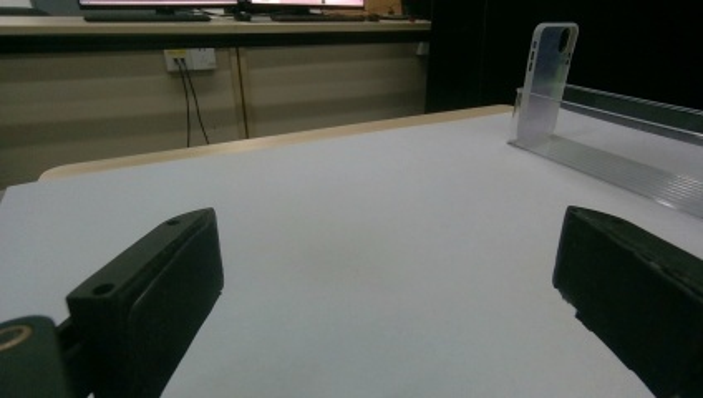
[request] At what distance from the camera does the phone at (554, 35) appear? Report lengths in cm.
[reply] 42.4 cm
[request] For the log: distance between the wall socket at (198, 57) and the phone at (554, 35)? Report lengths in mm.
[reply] 1207 mm
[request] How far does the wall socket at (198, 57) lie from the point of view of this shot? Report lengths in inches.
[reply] 50.4 in
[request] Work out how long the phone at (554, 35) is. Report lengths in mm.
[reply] 141 mm
